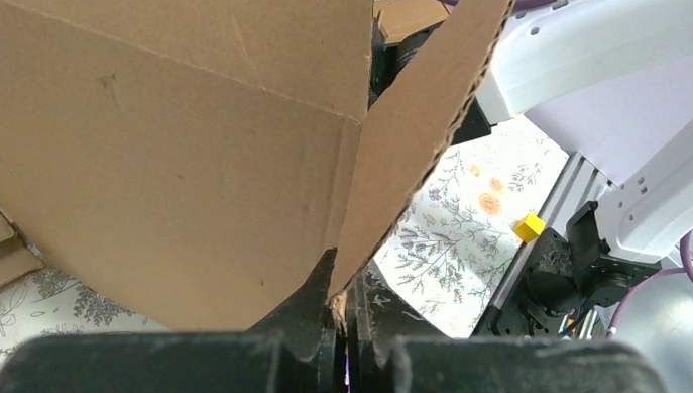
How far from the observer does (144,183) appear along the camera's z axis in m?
0.174

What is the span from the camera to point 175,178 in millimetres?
161

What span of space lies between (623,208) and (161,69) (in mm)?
396

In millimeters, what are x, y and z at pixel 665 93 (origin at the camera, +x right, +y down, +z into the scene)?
(462, -149, 613)

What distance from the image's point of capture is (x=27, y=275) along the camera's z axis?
33.6 cm

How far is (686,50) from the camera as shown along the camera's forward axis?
238 mm

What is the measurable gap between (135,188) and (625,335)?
60.5 centimetres

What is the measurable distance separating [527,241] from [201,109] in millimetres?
526

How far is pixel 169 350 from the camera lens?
0.033 m

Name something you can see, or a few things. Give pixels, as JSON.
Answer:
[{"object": "cardboard", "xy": [180, 140]}]

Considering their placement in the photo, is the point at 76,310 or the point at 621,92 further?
the point at 621,92

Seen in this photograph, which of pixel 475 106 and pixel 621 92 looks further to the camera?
pixel 621 92

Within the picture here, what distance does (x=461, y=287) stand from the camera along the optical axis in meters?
0.492

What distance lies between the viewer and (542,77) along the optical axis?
0.863ft

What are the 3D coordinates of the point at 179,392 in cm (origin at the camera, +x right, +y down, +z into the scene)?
(-1.2, 1.4, 3.0)

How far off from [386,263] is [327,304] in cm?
38.3

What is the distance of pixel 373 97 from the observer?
1.003 feet

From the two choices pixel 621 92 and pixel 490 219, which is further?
pixel 621 92
